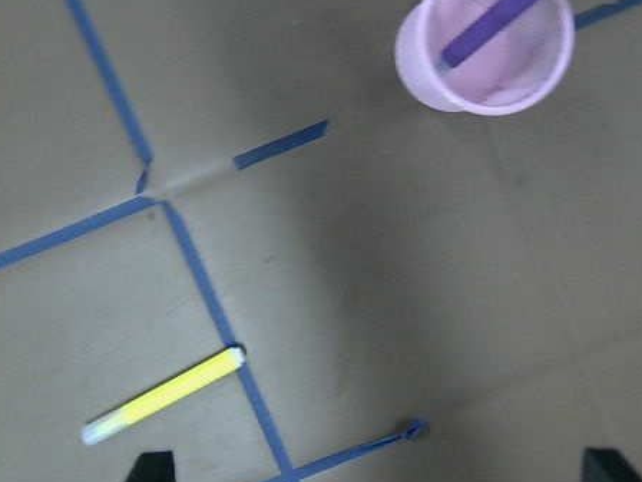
i need the depth for pixel 52,251
Round it.
Answer: 48 cm
is pixel 237,415 closer than 80 cm to the camera
Yes or no?
Answer: Yes
What's the depth to pixel 519,454? Round it.
Answer: 53 cm
I'd like the distance from the camera to pixel 95,439. Round it.
Answer: 51 cm
If I'm looking through this camera, how far away is pixel 439,322? Round it.
Answer: 50 cm
